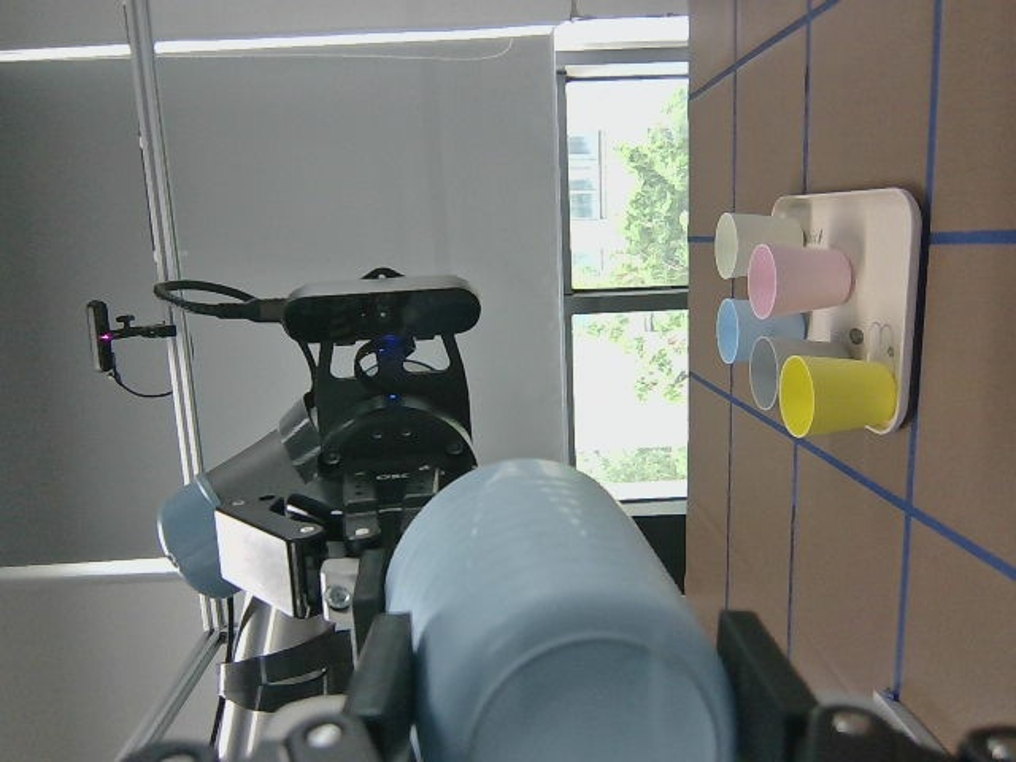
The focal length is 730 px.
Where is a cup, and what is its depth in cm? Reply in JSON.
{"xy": [831, 396], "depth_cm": 64.7}
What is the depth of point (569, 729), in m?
0.12
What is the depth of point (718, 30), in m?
1.08
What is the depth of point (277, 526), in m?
0.25
